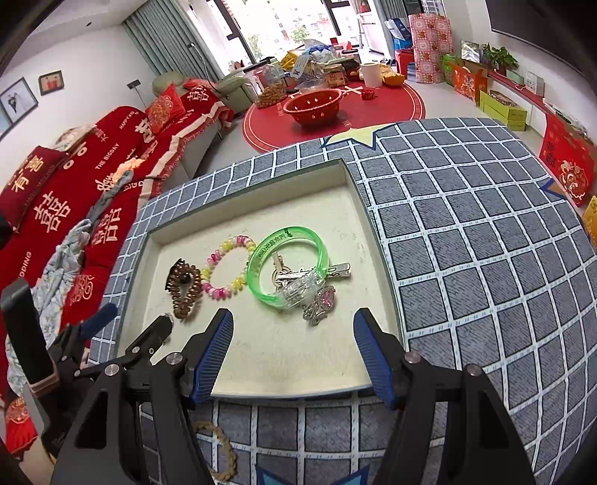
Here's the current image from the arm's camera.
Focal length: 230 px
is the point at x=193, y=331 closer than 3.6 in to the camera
no
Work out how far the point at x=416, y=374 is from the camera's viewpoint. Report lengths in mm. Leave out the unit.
64
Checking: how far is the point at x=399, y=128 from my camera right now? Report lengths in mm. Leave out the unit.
277
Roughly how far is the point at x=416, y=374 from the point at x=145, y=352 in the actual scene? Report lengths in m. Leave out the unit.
0.171
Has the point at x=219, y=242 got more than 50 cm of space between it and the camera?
no
